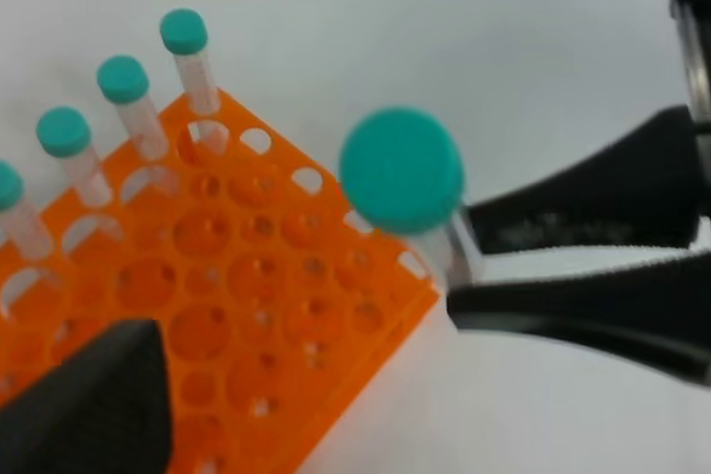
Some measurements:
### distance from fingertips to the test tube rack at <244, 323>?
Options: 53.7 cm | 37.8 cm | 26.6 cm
26.6 cm

